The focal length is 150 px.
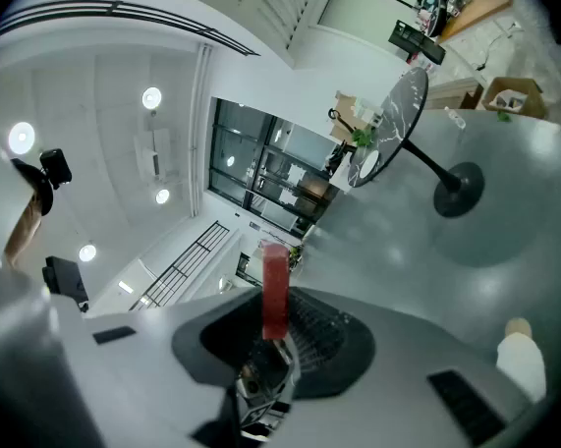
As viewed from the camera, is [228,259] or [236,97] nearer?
[236,97]

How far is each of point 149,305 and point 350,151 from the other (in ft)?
20.70

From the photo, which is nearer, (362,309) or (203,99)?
(362,309)

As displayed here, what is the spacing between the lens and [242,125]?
3.91m

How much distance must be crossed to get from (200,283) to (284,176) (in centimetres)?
431.4

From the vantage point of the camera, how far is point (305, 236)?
531.8cm

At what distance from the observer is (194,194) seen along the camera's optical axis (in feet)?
17.38

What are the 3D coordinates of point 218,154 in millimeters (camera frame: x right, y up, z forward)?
(-2245, 2516, 4800)

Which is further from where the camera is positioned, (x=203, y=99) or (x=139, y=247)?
(x=139, y=247)

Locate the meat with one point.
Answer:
(275, 279)

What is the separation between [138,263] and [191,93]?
5880mm

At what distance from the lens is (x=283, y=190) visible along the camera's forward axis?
4.72 m

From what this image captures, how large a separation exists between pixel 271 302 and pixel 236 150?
208.42 inches

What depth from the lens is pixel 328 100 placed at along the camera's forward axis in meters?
2.65

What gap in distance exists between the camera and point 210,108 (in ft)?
11.46

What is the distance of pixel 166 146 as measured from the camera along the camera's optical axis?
11.655ft

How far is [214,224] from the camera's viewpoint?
19.795ft

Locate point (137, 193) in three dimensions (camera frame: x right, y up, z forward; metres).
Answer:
(-4.338, 0.883, 3.321)
